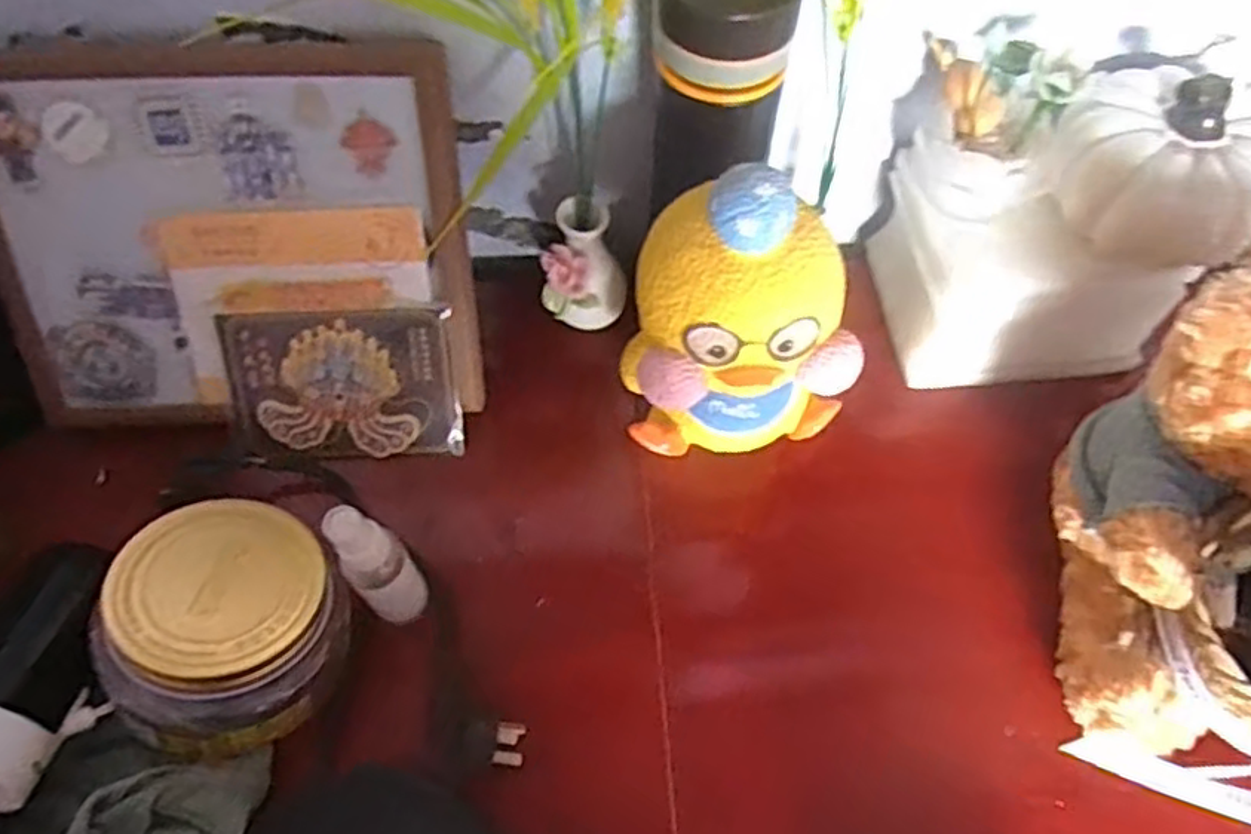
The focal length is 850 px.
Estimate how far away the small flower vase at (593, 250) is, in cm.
56.1
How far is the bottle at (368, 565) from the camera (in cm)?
44.3
